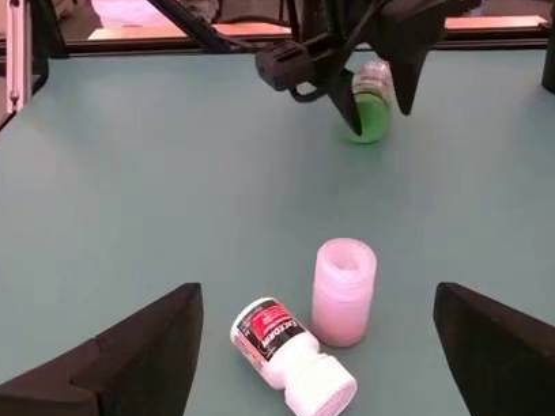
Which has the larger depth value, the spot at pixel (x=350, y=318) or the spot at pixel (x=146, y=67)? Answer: I think the spot at pixel (x=146, y=67).
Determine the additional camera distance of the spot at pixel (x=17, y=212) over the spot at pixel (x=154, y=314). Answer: My estimate is 271mm.
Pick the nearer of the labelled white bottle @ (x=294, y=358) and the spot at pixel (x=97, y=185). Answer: Pretty sure it's the labelled white bottle @ (x=294, y=358).
